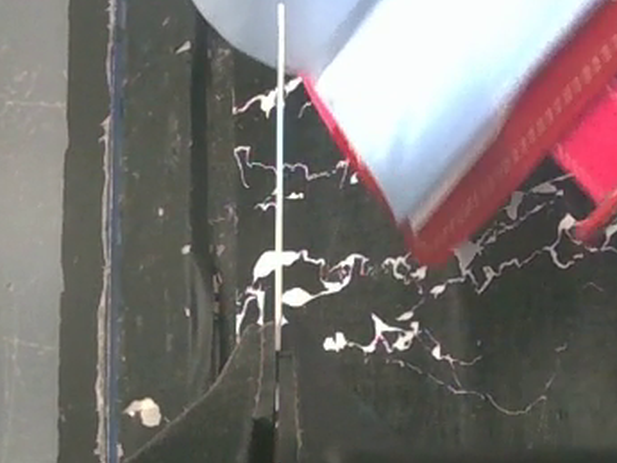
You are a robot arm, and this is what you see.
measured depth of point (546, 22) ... 17 centimeters
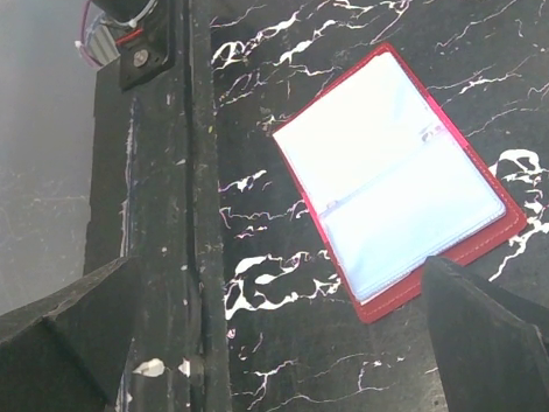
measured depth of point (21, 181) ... 58 centimeters
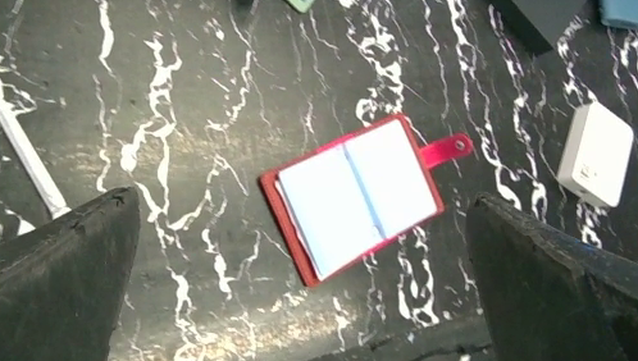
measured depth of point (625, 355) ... 8 centimeters
